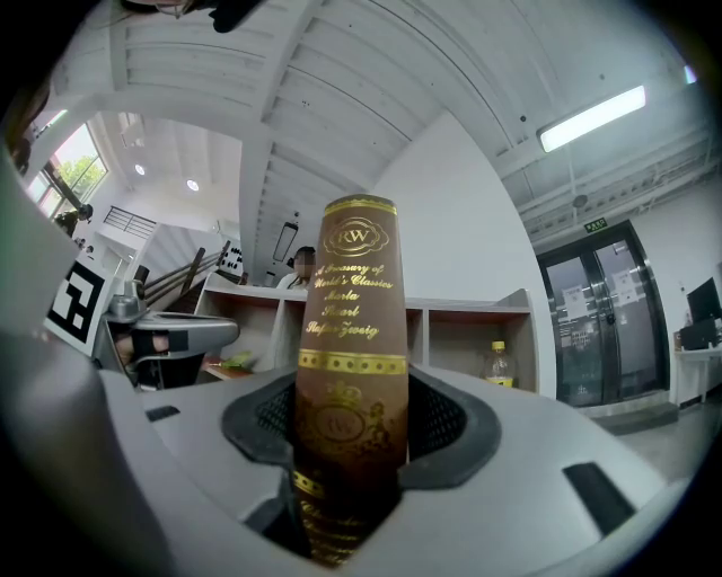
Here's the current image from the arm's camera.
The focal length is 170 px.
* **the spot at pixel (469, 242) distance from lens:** 23.4 inches
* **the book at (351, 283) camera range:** 3.6 inches
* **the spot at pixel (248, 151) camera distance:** 48.5 inches
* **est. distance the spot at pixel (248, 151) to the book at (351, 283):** 79.6 inches
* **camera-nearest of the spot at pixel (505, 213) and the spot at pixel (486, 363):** the spot at pixel (486, 363)
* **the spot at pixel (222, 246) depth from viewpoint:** 191.0 inches
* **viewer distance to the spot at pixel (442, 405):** 2.5 inches
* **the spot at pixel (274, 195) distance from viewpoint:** 79.8 inches
